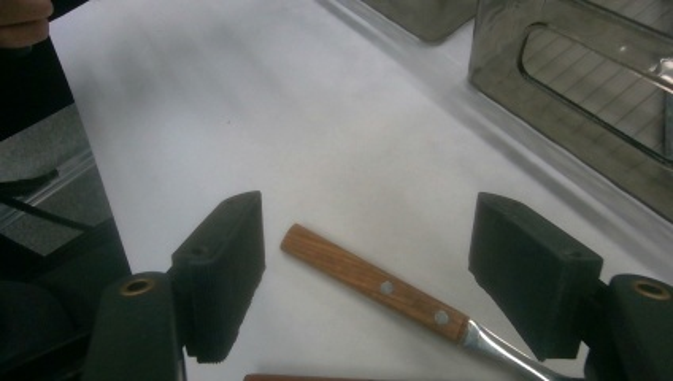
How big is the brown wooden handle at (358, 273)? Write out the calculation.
True size ~ 9.7 cm
Edges: (286, 234), (464, 331)
Size in the image = sqrt((464 - 286)**2 + (331 - 234)**2) = 203 px
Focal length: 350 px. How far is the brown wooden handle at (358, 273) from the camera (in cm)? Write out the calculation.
Distance = focal length * true size / size in the image = 350 * 9.7 / 203 = 16.7 cm
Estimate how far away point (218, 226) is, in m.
0.079
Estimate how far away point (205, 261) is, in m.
0.065
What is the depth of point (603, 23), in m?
0.125
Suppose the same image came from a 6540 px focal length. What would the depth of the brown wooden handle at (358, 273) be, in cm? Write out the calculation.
Distance = focal length * true size / size in the image = 6540 * 9.7 / 203 = 312.5 cm
